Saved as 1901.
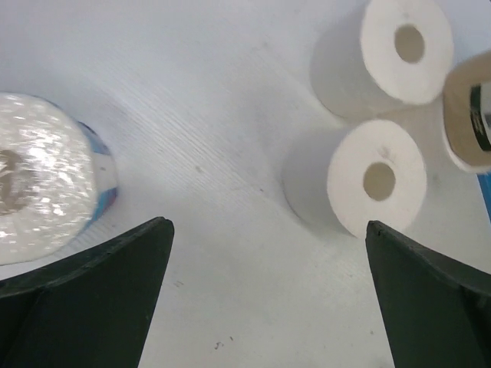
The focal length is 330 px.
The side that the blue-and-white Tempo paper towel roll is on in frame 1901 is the left.
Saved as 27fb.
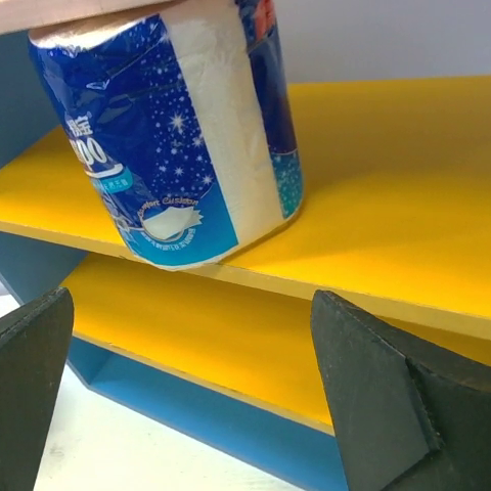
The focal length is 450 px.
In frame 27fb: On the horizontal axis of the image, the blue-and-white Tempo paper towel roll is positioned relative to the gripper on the left.
